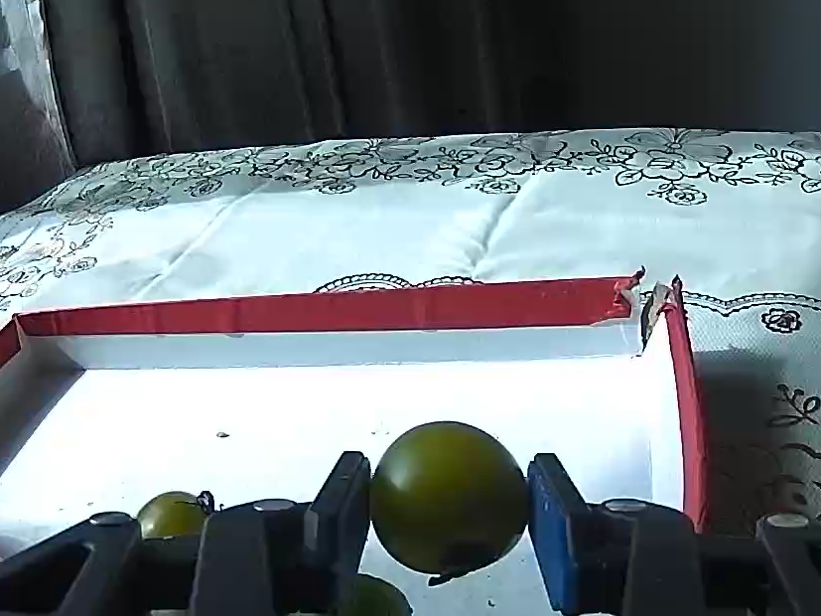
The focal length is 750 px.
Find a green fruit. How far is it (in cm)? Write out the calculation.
Pixel: (452, 507)
Edges: (416, 427), (476, 567)
Size in pixels = √((476 − 416)² + (567 − 427)²) = 152 px
Actual size ≈ 2.7 cm
Depth = focal length × actual size ÷ size in pixels = 750 × 2.7 ÷ 152 = 13.3 cm
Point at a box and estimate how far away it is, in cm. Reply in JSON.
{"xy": [82, 412], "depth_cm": 31.5}
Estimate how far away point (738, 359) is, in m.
0.291
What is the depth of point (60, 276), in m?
0.467
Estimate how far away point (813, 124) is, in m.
1.012
